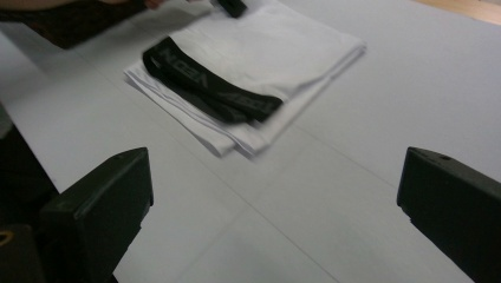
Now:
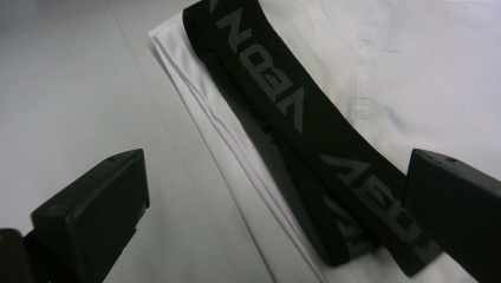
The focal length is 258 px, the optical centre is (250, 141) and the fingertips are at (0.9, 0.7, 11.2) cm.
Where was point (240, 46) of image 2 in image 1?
[172, 62]
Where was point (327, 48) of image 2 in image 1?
[214, 59]
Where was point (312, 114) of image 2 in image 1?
[211, 81]
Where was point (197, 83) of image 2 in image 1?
[155, 85]
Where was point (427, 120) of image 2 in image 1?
[262, 74]
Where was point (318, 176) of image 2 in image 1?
[217, 99]
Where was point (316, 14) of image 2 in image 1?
[205, 48]
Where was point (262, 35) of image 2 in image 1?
[181, 56]
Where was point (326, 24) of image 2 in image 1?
[211, 50]
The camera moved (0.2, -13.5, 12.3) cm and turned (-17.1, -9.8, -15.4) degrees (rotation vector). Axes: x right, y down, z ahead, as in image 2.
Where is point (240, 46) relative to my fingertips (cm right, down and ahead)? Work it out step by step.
Same point in image 1: (172, 62)
Lens distortion: small
Corrected for the turn = (172, 62) rotated by (17.1, 9.8, 15.4) degrees = (247, -44)
Shift in y = -44 - 46 = -90 px
Pixels from centre = -44 - 141 = -185 px
Depth = (focal length * move down - pixels from centre * move ahead) / shift = (258 * (-13.5) - (-185) * 12.3) / (-90) = (-3483 - (-2275.5)) / (-90) = -1207.5 / (-90) = 13.4 cm
Right of the camera = (x - centre x) * depth / focal length = (240 - 250) * 13.4 / 258 = -0.5 cm
Down from the camera = (y - centre y) * depth / focal length = (46 - 141) * 13.4 / 258 = -4.9 cm
From the fingertips = (right, down, depth) - fingertips = (-0.5, -4.9, 13.4) - (0.9, 0.7, 11.2) = (-1.4, -5.6, 2.2) cm
Between the fingers? no
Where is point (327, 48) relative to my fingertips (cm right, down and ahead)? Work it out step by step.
Same point in image 1: (214, 59)
Lens distortion: small
Corrected for the turn = (214, 59) rotated by (17.1, 9.8, 15.4) degrees = (294, -39)
Shift in y = -39 - 48 = -87 px
Pixels from centre = -39 - 141 = -180 px
Depth = (focal length * move down - pixels from centre * move ahead) / shift = (258 * (-13.5) - (-180) * 12.3) / (-87) = (-3483 - (-2214)) / (-87) = -1269 / (-87) = 14.6 cm
Right of the camera = (x - centre x) * depth / focal length = (327 - 250) * 14.6 / 258 = 4.4 cm
Down from the camera = (y - centre y) * depth / focal length = (48 - 141) * 14.6 / 258 = -5.3 cm
From the fingertips = (right, down, depth) - fingertips = (4.4, -5.3, 14.6) - (0.9, 0.7, 11.2) = (3.5, -6.0, 3.4) cm
Between the fingers? no
